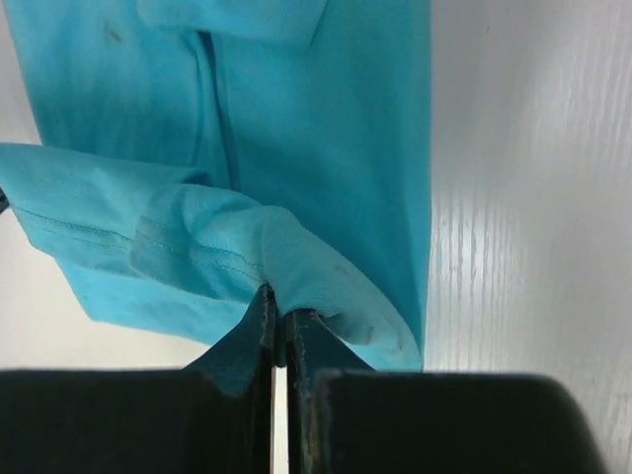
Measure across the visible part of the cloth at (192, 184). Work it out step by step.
Real span ~ 18.7 cm
Edge pixels: (0, 184), (428, 184)
Span in the image = 428 - 0 = 428 px
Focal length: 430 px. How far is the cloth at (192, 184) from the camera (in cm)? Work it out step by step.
Distance from the camera = focal length * real span / span in the image = 430 * 18.7 / 428 = 18.8 cm
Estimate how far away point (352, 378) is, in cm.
3.2
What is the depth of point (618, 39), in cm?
14.3
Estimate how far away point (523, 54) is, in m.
0.154
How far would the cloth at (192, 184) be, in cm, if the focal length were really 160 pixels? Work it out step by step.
Distance from the camera = focal length * real span / span in the image = 160 * 18.7 / 428 = 7.0 cm
